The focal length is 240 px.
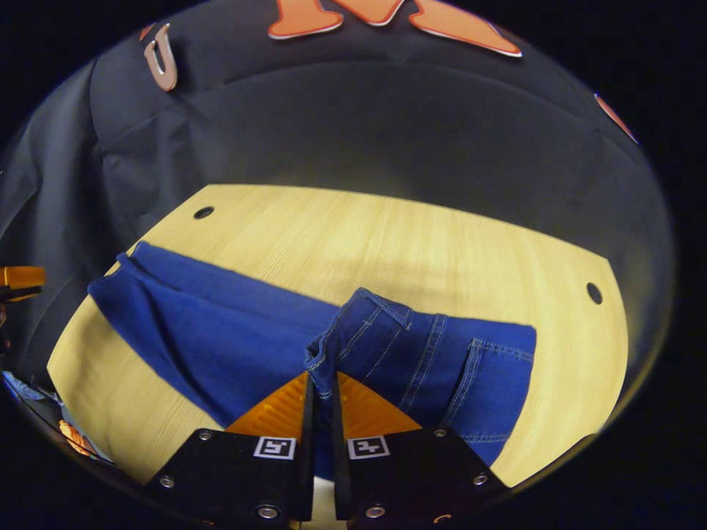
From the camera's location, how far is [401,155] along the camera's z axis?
0.358 metres

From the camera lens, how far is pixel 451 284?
288mm

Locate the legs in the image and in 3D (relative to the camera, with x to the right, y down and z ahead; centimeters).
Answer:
(191, 324), at (-19.1, 8.1, 22.8)

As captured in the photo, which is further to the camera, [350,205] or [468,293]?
[350,205]

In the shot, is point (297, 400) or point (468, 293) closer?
point (297, 400)

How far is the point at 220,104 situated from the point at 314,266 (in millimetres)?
417

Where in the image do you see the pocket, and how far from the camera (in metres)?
[501,368], 0.181 metres

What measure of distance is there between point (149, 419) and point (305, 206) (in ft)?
1.524

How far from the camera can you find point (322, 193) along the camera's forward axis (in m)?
0.467

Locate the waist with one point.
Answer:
(361,324)

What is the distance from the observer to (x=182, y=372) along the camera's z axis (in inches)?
6.93

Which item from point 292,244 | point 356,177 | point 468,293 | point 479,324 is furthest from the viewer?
point 356,177

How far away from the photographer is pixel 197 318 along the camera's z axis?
0.772ft

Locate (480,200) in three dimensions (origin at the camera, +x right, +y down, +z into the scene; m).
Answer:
(0.238, -0.133, 0.380)

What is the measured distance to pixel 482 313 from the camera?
0.827 feet

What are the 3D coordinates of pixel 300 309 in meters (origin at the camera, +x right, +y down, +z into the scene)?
(-0.059, 0.056, 0.255)

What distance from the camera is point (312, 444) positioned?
61 millimetres

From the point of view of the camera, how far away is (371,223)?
0.386 metres

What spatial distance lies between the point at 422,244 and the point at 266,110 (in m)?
0.378

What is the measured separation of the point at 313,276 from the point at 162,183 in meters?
0.585
